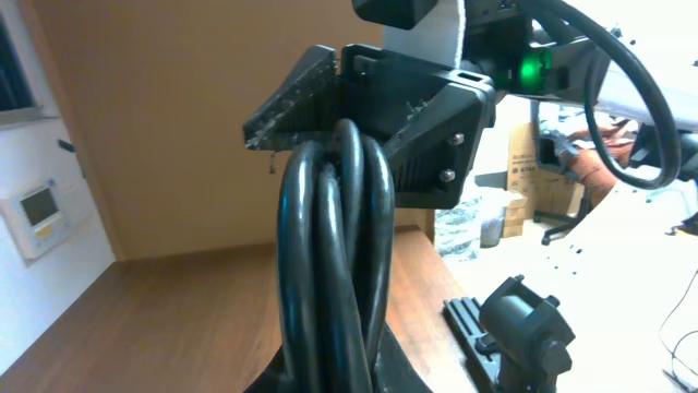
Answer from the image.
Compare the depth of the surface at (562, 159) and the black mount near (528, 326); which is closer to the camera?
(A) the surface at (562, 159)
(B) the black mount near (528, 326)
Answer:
B
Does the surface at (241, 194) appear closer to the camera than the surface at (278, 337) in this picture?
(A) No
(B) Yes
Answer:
A
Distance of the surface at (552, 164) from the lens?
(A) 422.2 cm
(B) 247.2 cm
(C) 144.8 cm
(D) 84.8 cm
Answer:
B
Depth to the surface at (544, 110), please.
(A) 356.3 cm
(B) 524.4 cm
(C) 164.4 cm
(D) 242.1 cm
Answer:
D
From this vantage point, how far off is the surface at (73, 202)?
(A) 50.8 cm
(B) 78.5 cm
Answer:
B
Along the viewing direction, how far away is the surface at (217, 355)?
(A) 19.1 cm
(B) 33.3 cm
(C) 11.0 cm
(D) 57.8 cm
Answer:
D
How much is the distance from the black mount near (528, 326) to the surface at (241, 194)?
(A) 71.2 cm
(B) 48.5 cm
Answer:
A
